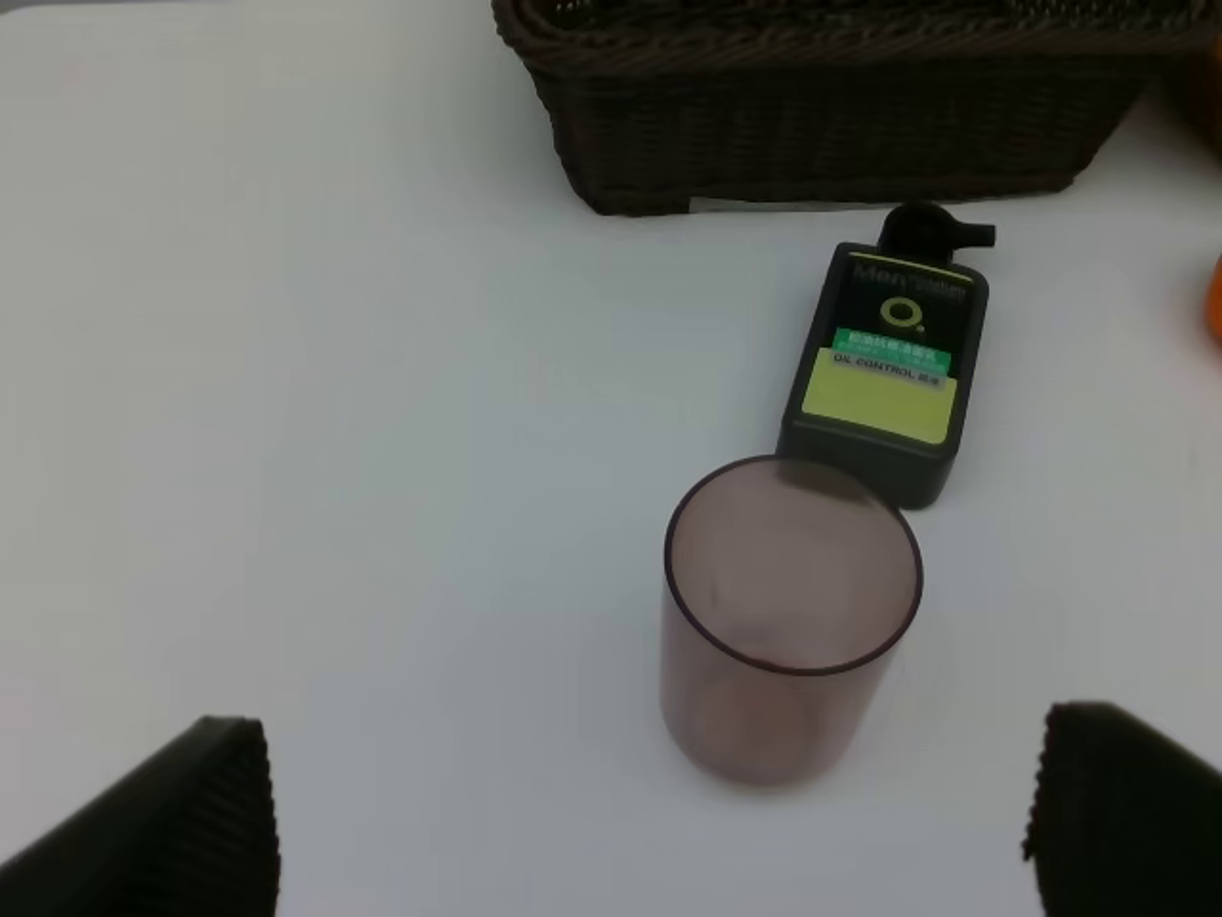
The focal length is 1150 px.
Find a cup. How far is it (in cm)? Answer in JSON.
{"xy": [795, 574], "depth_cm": 36.3}
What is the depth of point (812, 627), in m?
0.375
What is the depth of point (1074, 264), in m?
0.524
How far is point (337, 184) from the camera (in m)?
0.546
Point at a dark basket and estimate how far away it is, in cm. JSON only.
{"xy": [680, 100], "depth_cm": 47.5}
